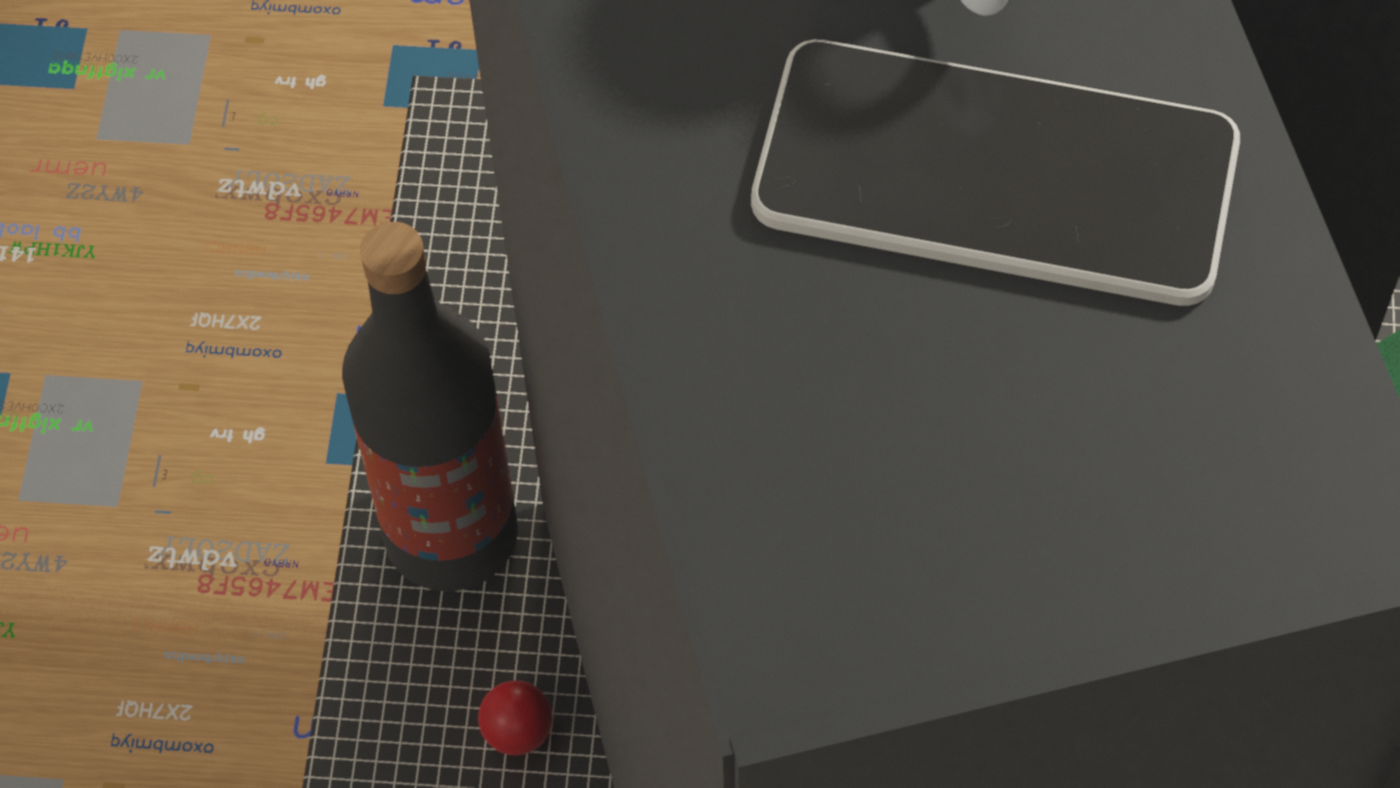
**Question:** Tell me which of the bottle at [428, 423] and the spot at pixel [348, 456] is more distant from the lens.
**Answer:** The spot at pixel [348, 456].

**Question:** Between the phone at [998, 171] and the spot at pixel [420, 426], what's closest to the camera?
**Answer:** The phone at [998, 171].

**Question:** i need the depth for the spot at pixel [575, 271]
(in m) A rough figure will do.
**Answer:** 1.0 metres.

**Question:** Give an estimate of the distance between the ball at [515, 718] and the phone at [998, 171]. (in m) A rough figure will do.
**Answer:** 0.7 metres.

